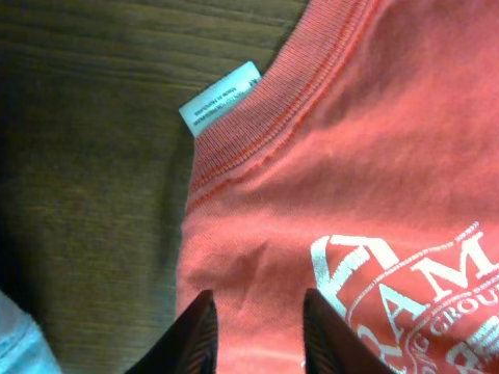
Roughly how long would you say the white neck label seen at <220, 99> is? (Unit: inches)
1.3

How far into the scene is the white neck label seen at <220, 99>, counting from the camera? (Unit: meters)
0.129

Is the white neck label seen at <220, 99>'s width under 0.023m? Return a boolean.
true

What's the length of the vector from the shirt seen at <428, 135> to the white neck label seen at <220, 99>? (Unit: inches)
3.1

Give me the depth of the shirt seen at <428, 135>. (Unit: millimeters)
125

